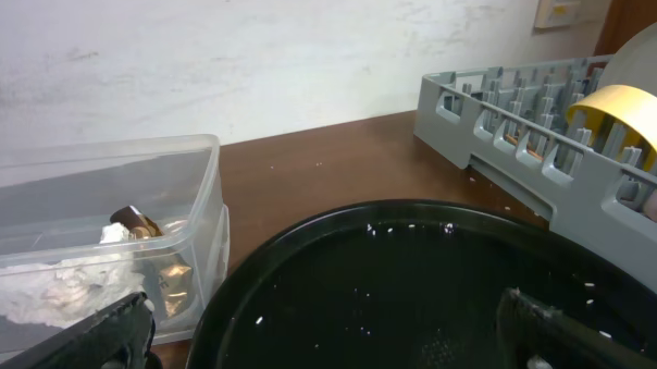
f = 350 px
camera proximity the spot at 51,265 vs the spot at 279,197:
the spot at 51,265
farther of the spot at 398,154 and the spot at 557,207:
the spot at 398,154
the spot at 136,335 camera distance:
8.8 centimeters
